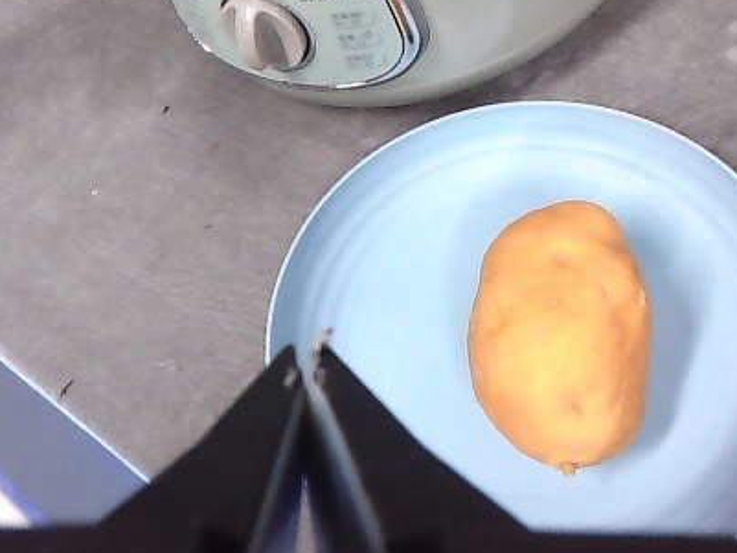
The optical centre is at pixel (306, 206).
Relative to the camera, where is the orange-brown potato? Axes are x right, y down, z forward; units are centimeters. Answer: [8.2, 4.0, 27.1]
